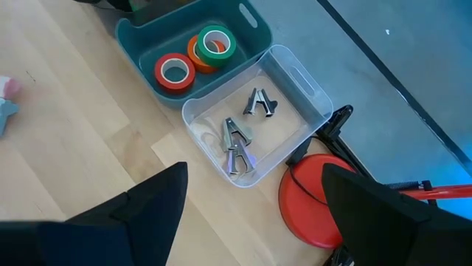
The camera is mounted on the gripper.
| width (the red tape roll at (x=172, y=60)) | 62 mm |
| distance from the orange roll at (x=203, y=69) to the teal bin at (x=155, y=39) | 92 mm |
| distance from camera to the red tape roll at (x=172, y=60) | 379 mm |
